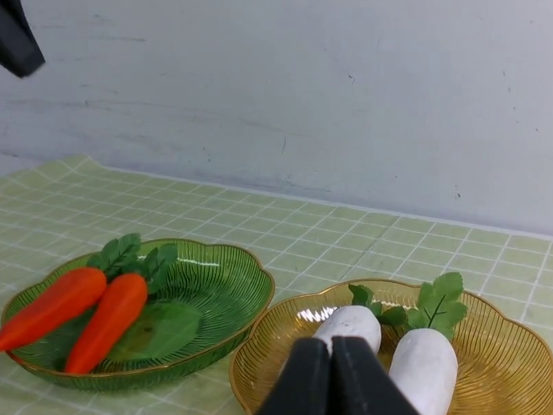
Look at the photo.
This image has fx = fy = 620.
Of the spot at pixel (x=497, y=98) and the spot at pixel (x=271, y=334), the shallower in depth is the spot at pixel (x=271, y=334).
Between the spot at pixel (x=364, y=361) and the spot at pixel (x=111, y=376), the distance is 16.7 inches.
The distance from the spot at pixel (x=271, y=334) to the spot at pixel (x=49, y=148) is 31.5 inches.
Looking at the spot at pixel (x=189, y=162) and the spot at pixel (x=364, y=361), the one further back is the spot at pixel (x=189, y=162).
